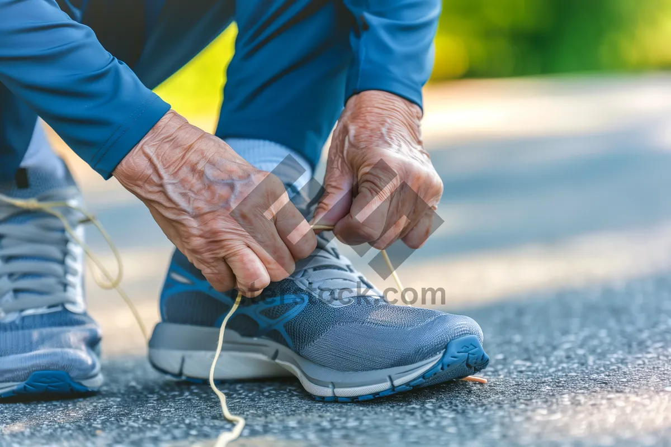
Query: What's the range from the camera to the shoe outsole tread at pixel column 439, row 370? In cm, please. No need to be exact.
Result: 84 centimetres
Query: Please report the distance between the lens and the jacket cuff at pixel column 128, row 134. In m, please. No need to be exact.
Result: 0.84 metres
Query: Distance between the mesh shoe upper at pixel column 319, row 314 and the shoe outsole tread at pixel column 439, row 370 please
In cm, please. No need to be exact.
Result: 12 centimetres
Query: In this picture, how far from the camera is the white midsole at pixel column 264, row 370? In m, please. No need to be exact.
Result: 0.97 metres
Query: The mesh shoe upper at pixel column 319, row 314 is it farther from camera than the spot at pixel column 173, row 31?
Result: No
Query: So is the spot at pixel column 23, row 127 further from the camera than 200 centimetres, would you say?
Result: No
